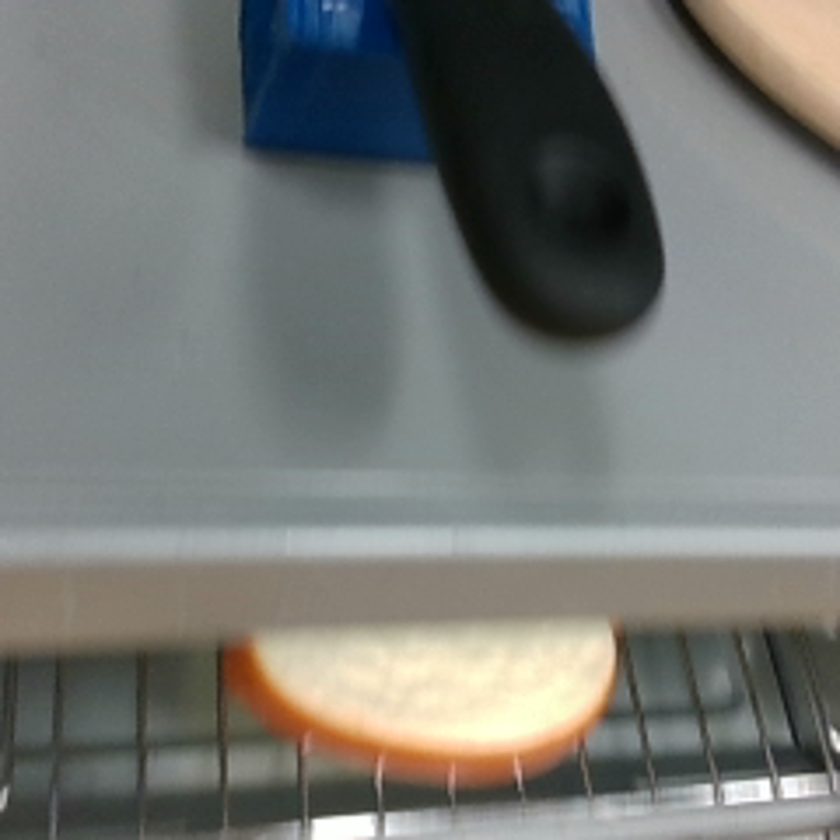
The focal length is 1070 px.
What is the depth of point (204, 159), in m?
0.19
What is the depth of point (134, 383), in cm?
16.2
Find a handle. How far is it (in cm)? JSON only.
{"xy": [544, 183], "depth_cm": 11.7}
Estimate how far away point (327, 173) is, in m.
0.19
